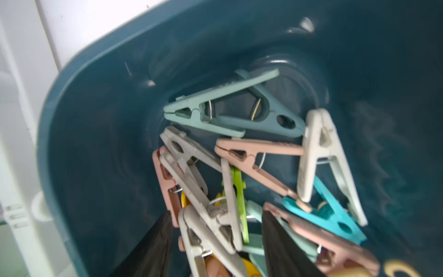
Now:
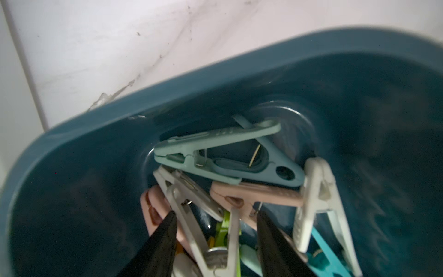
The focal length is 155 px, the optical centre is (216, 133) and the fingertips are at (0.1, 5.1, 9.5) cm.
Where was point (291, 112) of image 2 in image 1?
[290, 67]
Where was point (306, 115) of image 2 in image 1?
[304, 68]
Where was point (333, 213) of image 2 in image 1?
[335, 161]
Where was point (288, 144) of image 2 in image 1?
[290, 100]
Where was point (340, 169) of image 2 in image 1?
[340, 118]
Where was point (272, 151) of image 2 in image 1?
[272, 100]
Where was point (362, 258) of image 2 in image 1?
[366, 207]
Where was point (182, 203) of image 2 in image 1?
[188, 162]
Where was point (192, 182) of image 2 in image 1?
[196, 143]
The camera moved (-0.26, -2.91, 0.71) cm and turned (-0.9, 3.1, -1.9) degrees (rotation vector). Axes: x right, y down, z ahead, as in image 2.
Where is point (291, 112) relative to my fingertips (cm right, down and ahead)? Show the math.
Same point in image 1: (290, 67)
Lens distortion: small
With the camera's turn undone = (290, 67) rotated by (0.9, -3.1, 1.9) degrees = (283, 68)
Disparity in y = 68 - 112 = -44 px
Pixels from centre = 68 - 133 = -65 px
Depth = (focal length * move down - pixels from centre * move ahead) / disparity = (155 * (-2.91) - (-65) * 0.71) / (-44) = (-451.05 - (-46.15)) / (-44) = -404.9 / (-44) = 9.2 cm
Right of the camera ≈ 4.5 cm
Down from the camera ≈ -1.1 cm
Offset = (right, down, depth) - fingertips = (4.5, -1.1, 9.2) - (0.1, 5.1, 9.5) = (4.4, -6.2, -0.3) cm
Between the fingers? no
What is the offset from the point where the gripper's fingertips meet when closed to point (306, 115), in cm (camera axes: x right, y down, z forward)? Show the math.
Same point in image 1: (304, 68)
Lens distortion: small, but non-square pixels can throw off triangulation
Estimated depth ≈ 9.2 cm
Right of the camera = (x - centre x) * depth / focal length = (306 - 216) * 9.2 / 155 = 5.3 cm
Down from the camera = (y - centre y) * depth / focal length = (115 - 133) * 9.2 / 155 = -1.1 cm
Offset = (right, down, depth) - fingertips = (5.3, -1.1, 9.2) - (0.1, 5.1, 9.5) = (5.2, -6.2, -0.3) cm
Between the fingers? no
